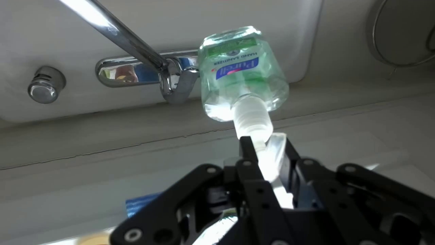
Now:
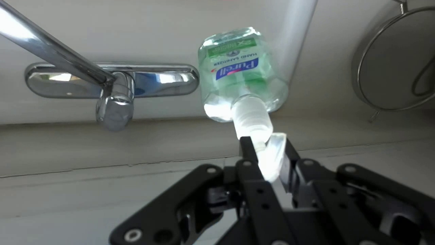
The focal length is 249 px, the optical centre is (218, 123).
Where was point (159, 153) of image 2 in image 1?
[207, 124]
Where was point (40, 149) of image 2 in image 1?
[113, 130]
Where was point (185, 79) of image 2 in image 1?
hidden
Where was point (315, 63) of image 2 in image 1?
[332, 31]
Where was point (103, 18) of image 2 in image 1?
[153, 15]
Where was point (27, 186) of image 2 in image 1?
[110, 158]
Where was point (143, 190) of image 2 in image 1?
[200, 154]
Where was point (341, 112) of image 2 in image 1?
[360, 74]
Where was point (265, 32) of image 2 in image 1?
[286, 8]
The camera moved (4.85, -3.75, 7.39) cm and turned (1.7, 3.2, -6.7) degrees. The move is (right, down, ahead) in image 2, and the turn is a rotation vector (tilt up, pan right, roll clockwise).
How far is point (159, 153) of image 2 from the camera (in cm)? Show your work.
Same point in image 1: (207, 124)
Lens distortion: small
Without the rotation = (207, 124) rotated by (-1.7, -3.2, 6.7) degrees = (193, 129)
Disparity in x = 193 - 159 = 34 px
Pixels from centre = 193 - 218 = -25 px
Depth = (focal length * move right - pixels from centre * move ahead) / disparity = (249 * 4.85 - (-25) * 7.39) / 34 = (1207.65 - (-184.75)) / 34 = 1392.4 / 34 = 41.0 cm
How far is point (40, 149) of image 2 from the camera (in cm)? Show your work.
Same point in image 1: (113, 130)
Lens distortion: small
Without the rotation = (113, 130) rotated by (-1.7, -3.2, 6.7) degrees = (96, 124)
Disparity in x = 96 - 40 = 56 px
Pixels from centre = 96 - 218 = -122 px
Depth = (focal length * move right - pixels from centre * move ahead) / disparity = (249 * 4.85 - (-122) * 7.39) / 56 = (1207.65 - (-901.58)) / 56 = 2109.23 / 56 = 37.7 cm
